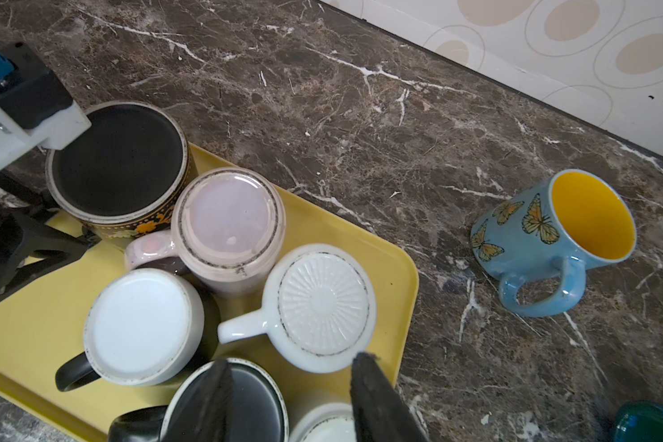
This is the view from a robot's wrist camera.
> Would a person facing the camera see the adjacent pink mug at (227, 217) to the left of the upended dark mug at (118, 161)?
yes
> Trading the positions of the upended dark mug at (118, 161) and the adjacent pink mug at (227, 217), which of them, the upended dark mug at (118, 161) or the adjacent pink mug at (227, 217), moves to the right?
the upended dark mug
